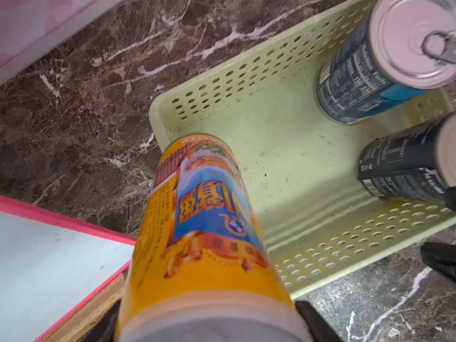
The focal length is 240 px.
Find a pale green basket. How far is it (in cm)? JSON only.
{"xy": [329, 227], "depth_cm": 29.0}
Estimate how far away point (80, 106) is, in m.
0.315
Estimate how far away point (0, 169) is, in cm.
31.8
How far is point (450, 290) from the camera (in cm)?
28.1
